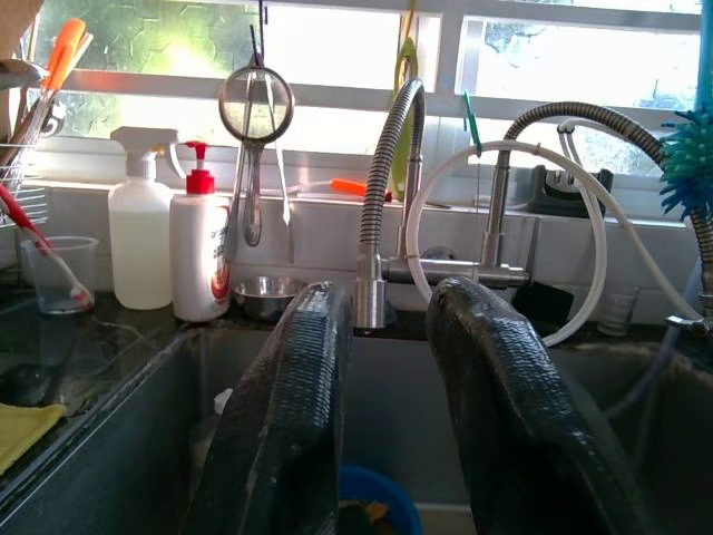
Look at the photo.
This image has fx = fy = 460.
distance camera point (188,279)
0.459m
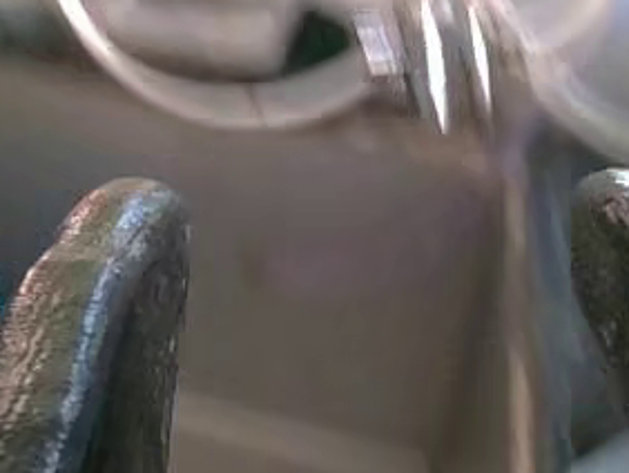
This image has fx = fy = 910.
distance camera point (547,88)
0.412m
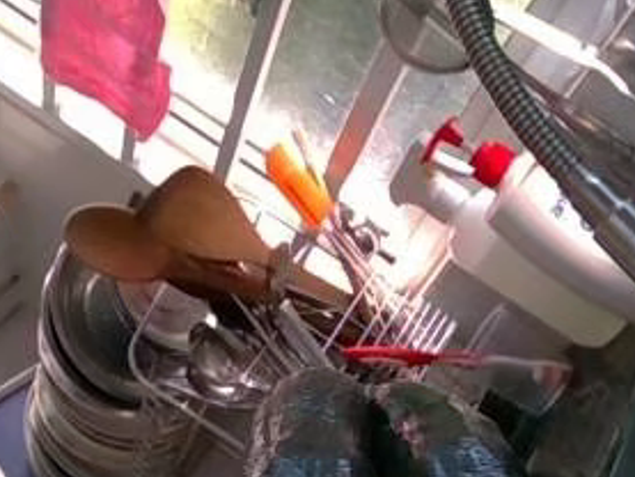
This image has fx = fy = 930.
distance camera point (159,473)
1.013m
